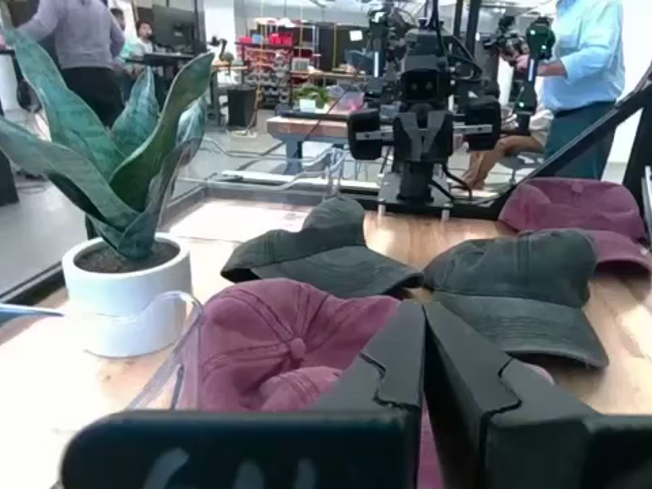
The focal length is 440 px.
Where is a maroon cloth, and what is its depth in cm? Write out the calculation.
Position in the image: (592, 205)
Endpoints: (504, 207), (644, 229)
Size in the image = √((644 − 504)² + (229 − 207)²) = 142 px
Physical size ≈ 20.8 cm
Depth = focal length × physical size ÷ size in the image = 440 × 20.8 ÷ 142 = 64.5 cm
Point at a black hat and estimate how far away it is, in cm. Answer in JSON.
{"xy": [321, 256], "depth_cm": 45.5}
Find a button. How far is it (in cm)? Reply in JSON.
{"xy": [296, 345], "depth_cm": 34.3}
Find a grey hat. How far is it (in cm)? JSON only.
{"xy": [508, 283], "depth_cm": 45.6}
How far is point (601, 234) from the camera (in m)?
0.624
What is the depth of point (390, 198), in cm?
71.9
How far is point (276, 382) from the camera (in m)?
0.303
